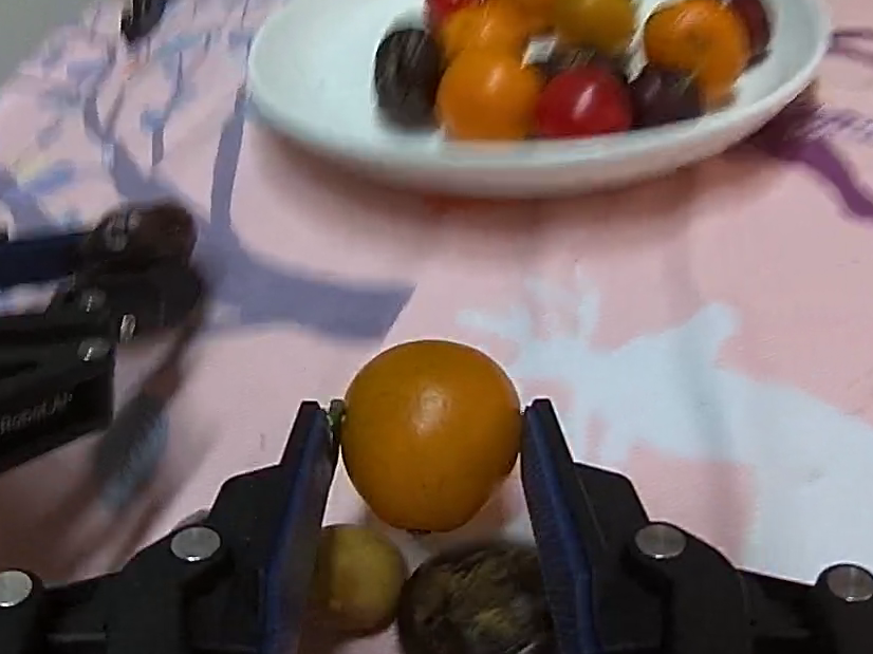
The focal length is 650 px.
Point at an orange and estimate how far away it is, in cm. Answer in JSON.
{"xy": [430, 435], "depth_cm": 11.2}
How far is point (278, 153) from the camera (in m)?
0.269
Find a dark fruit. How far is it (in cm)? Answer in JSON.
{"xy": [407, 59], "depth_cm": 22.7}
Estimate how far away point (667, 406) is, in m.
0.156
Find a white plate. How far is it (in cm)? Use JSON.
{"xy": [313, 54], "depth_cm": 30.0}
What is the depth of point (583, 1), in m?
0.250
